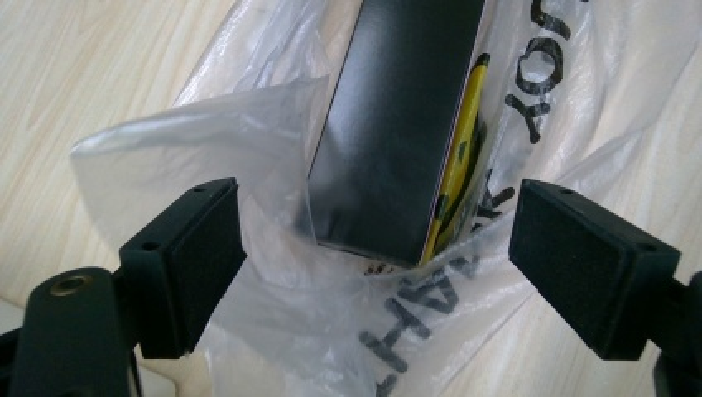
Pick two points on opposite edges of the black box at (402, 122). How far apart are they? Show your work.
Real span ≈ 5.3 cm
Edge pixels: (331, 104), (451, 135)
Span in pixels = √((451 - 331)² + (135 - 104)²) = 124 px
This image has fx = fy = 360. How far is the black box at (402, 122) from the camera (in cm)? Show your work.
Depth = focal length × real span / span in pixels = 360 × 5.3 / 124 = 15.4 cm
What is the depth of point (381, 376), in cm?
18.1
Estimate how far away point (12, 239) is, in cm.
22.2
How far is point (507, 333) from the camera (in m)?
0.18
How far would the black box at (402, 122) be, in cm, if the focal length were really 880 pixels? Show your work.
Depth = focal length × real span / span in pixels = 880 × 5.3 / 124 = 37.6 cm
